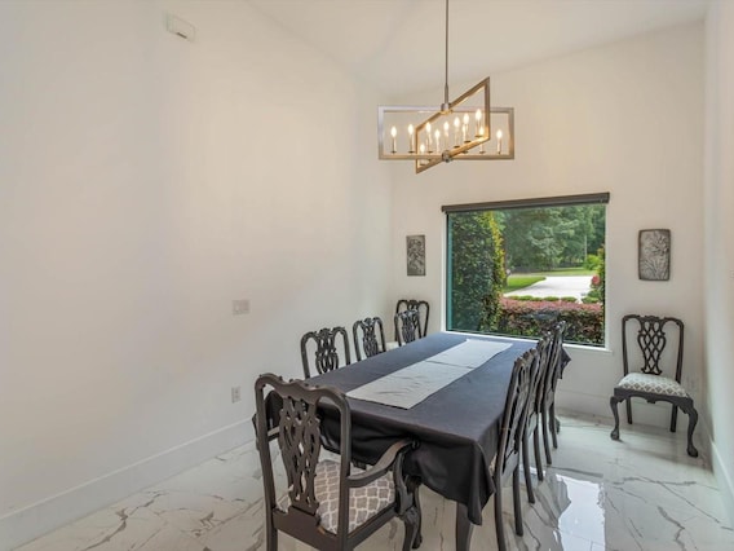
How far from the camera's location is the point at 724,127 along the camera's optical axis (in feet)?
9.18

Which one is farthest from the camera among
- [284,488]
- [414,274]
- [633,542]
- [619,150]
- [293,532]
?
[414,274]

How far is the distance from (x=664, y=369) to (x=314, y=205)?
367 centimetres

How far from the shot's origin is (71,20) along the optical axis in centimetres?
240

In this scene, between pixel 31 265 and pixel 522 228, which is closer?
pixel 31 265

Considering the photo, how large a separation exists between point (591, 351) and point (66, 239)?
4481mm

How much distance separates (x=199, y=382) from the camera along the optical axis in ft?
10.3

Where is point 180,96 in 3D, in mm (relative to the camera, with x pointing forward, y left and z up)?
(2984, 1358, 1301)

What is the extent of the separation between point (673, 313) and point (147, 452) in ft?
14.7

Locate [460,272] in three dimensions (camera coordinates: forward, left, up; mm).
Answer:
(5168, -1178, 40)

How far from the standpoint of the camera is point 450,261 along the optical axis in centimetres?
522

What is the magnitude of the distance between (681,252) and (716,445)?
166 cm

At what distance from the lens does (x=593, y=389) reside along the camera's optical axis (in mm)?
4109

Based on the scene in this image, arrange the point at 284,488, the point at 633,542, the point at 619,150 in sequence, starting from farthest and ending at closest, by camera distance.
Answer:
the point at 619,150
the point at 284,488
the point at 633,542

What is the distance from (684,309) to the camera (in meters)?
3.72

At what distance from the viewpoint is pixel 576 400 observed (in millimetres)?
4186

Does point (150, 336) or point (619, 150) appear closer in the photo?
point (150, 336)

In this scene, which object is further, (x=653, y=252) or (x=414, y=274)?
(x=414, y=274)

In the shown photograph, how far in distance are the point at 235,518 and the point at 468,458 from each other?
1543mm

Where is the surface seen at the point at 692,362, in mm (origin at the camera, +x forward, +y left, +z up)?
(3699, -2919, -784)

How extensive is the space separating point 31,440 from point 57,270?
0.94 m

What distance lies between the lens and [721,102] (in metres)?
2.90

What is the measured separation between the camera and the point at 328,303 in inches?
173
